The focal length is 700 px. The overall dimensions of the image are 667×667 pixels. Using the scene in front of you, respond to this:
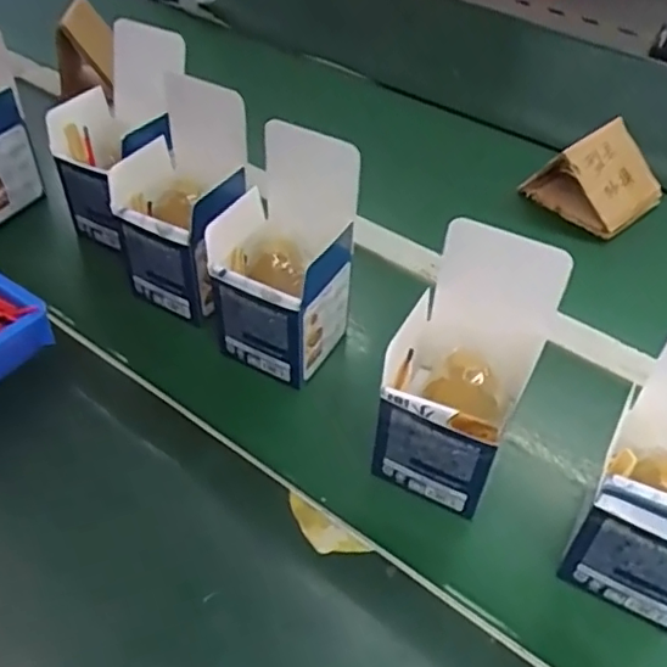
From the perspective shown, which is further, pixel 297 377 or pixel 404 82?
pixel 404 82

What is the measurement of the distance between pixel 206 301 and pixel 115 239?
0.13m

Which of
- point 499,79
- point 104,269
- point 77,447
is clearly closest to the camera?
point 77,447

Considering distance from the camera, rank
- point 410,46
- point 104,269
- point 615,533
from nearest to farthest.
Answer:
point 615,533 < point 104,269 < point 410,46

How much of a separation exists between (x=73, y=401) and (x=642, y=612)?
1.419ft

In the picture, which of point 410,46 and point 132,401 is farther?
point 410,46

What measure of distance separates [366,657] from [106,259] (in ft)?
1.37

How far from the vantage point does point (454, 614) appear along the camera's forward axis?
1.447 ft

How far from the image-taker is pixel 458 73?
132.9 cm

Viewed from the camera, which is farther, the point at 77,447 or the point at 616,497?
the point at 77,447

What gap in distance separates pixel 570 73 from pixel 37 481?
1275 mm

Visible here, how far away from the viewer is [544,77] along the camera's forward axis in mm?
1390

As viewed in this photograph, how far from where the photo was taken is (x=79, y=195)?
0.63 metres

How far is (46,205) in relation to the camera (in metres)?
0.67

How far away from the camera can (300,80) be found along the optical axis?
858 mm

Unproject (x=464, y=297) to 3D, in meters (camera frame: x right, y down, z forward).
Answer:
(0.090, -0.025, 0.480)

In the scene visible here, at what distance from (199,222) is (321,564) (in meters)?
0.27

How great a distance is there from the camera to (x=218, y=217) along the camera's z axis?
0.52 meters

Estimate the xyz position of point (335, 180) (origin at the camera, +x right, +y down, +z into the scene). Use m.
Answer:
(0.001, -0.114, 0.519)

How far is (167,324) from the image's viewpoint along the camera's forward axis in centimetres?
62.4

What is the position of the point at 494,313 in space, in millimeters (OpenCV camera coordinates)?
(108, -13, 465)

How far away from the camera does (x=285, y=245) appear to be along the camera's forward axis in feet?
1.85

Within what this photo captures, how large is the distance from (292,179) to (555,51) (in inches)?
39.89
